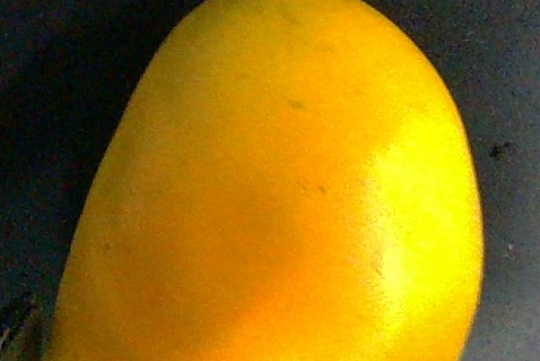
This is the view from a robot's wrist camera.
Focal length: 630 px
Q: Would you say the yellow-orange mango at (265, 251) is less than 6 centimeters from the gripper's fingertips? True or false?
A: true
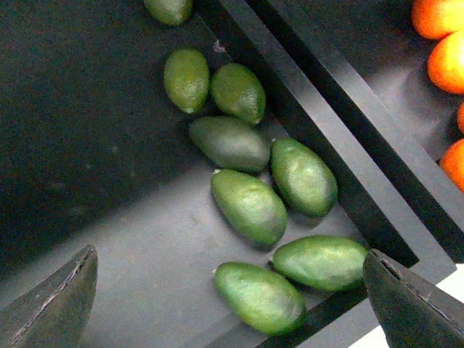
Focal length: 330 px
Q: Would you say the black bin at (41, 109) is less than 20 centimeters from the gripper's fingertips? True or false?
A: false
